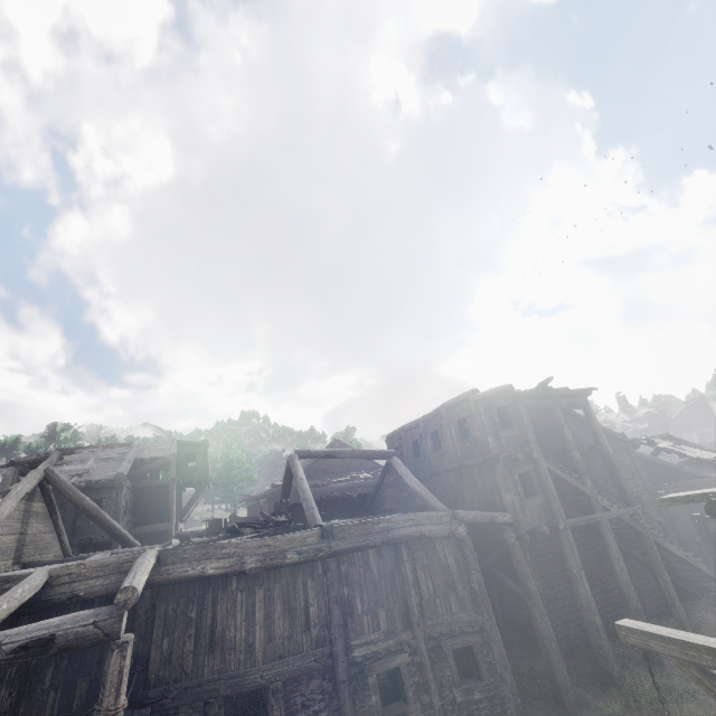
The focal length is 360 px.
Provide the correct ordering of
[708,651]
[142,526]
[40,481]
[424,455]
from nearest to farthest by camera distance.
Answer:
[708,651], [40,481], [424,455], [142,526]

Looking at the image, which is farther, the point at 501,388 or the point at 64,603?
the point at 501,388

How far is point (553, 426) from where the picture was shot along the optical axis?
19406mm

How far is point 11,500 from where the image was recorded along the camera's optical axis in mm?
11180

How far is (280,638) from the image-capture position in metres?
9.42

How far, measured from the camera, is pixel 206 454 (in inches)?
1083

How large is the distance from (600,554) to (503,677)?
30.9 feet

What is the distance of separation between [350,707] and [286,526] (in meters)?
5.04

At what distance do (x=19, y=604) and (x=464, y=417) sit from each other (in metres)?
14.9

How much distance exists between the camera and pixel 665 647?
11.9 feet

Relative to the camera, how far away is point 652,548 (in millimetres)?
15320

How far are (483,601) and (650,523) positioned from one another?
538 inches

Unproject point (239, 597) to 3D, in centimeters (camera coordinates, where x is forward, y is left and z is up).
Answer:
(955, 315, -640)

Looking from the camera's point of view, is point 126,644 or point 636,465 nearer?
point 126,644

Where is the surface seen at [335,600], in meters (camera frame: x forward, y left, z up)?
(10.08, 0.65, -6.82)

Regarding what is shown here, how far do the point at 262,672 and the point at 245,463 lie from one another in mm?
37899

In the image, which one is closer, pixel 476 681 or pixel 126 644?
pixel 126 644

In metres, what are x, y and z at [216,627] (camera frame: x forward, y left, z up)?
(9.09, 3.59, -6.83)

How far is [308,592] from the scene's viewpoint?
1009cm

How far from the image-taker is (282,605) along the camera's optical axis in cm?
976

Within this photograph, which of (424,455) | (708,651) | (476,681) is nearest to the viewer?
(708,651)

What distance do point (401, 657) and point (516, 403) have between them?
420 inches

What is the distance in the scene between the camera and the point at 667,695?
1055 cm
